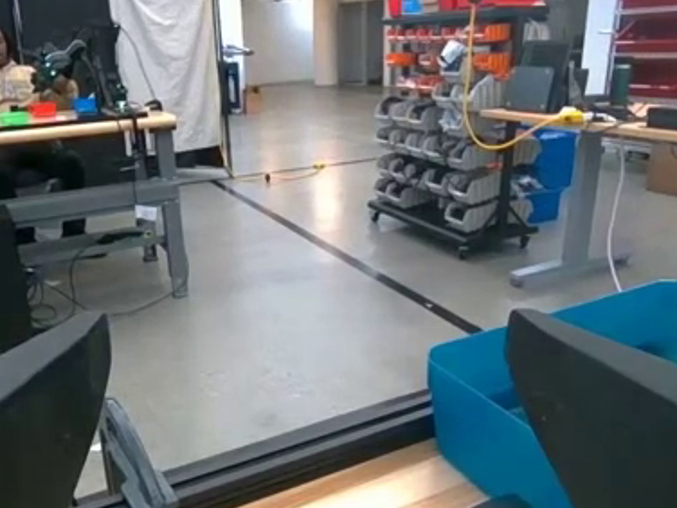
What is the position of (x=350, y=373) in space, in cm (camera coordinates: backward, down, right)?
(-214.7, 43.3, 3.4)

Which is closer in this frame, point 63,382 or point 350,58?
point 63,382

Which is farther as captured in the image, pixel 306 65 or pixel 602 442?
pixel 306 65

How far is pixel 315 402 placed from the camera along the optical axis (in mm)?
1984

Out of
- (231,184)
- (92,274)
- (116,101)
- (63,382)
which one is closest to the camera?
(63,382)

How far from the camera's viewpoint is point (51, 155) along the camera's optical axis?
7.760ft

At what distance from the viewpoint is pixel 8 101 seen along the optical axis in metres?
2.387

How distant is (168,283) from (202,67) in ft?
5.574

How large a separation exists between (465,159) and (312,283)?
101.8cm

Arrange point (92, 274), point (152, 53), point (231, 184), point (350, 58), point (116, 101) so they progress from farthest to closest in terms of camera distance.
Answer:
point (350, 58) > point (231, 184) > point (152, 53) > point (92, 274) > point (116, 101)

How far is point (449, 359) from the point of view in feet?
1.284

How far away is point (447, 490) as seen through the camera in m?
0.364

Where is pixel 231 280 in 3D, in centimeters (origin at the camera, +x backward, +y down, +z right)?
(-290.7, 13.2, -54.7)

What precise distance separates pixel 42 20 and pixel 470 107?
2.212 m

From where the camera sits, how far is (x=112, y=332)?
94.01 inches

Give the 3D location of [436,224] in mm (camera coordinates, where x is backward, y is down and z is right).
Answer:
(-3397, -170, 539)

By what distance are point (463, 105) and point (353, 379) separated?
1563 millimetres

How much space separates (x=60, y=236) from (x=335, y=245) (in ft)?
4.919

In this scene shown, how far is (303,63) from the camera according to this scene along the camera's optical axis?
5193mm

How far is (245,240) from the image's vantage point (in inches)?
134.96

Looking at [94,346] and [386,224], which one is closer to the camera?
[94,346]

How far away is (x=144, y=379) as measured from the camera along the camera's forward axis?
6.818 ft

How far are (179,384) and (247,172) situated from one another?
2.940 meters
